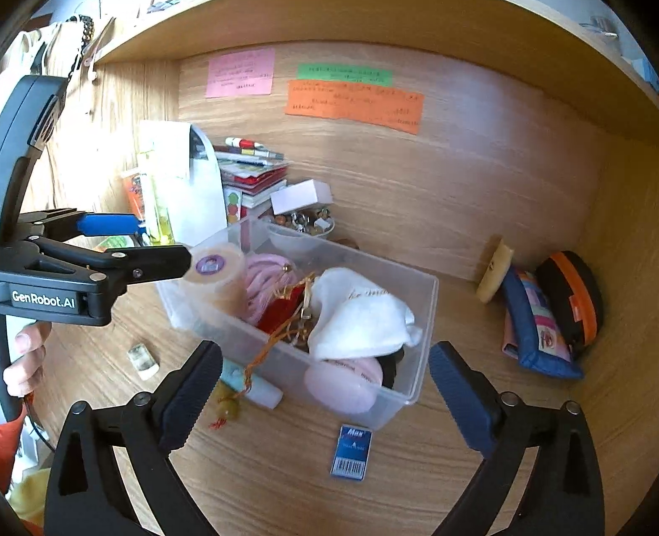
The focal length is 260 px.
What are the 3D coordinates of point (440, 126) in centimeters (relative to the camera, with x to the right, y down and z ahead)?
(15.6, -19.9, 30.0)

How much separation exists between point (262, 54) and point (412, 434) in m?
0.55

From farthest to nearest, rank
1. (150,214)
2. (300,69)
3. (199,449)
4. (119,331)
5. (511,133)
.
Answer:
(150,214)
(300,69)
(511,133)
(119,331)
(199,449)

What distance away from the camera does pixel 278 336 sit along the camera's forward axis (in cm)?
18.5

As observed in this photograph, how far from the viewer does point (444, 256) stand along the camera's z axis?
1.305 ft

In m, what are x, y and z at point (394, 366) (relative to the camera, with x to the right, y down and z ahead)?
(0.060, 0.091, 0.223)

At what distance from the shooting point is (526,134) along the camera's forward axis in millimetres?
252

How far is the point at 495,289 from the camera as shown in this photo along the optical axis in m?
0.33

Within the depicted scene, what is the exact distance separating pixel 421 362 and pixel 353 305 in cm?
6.8

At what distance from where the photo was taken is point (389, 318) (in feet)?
0.63

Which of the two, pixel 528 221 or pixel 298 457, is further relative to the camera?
pixel 528 221

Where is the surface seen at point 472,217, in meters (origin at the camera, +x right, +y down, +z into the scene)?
(0.220, -0.078, 0.350)

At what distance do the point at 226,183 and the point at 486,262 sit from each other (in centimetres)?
42.0

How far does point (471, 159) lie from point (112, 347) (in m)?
0.53

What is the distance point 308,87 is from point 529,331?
44.9cm

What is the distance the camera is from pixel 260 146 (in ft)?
1.25

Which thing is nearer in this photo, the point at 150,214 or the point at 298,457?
the point at 298,457

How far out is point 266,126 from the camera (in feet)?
1.25

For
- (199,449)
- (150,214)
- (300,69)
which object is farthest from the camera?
(150,214)

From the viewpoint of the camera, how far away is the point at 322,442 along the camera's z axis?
0.18 m

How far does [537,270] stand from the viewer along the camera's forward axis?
31.1 cm

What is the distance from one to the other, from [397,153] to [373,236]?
0.468 feet

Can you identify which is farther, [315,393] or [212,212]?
[212,212]
